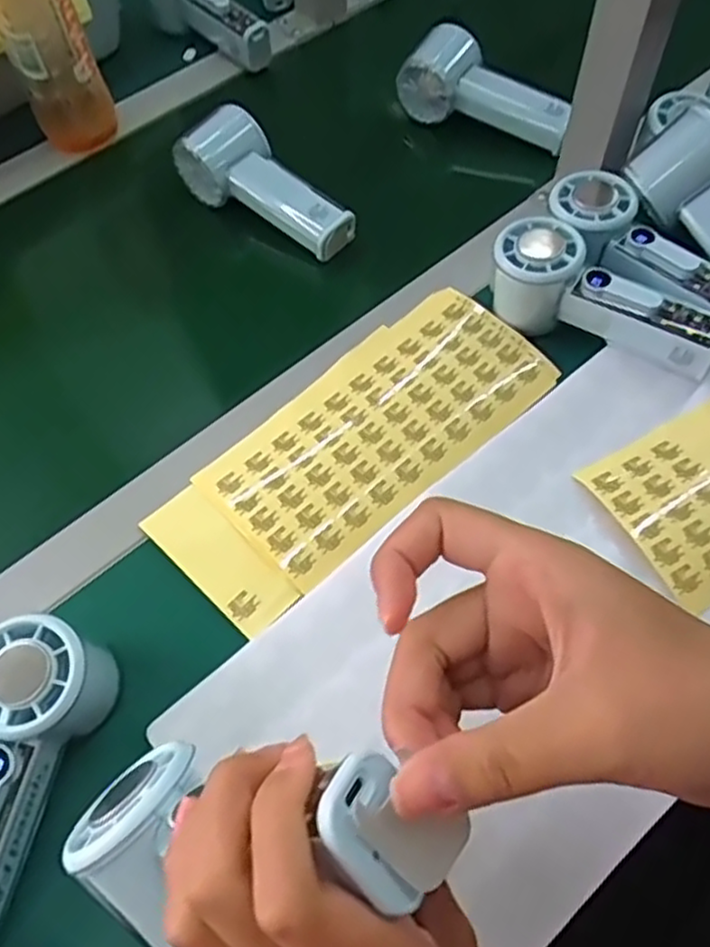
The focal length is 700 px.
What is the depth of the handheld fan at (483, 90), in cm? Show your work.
Edges: (399, 68), (570, 110)
Actual span: about 14.6 cm
Span in the image = sqrt((570 - 399)^2 + (110 - 68)^2) = 176 px
Depth = focal length * actual span / span in the image = 700 * 14.6 / 176 = 58.1 cm
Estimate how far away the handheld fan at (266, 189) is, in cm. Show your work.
Edges: (193, 128), (329, 260)
Actual span: about 14.6 cm
Span in the image = sqrt((329 - 193)^2 + (260 - 128)^2) = 190 px
Depth = focal length * actual span / span in the image = 700 * 14.6 / 190 = 53.8 cm
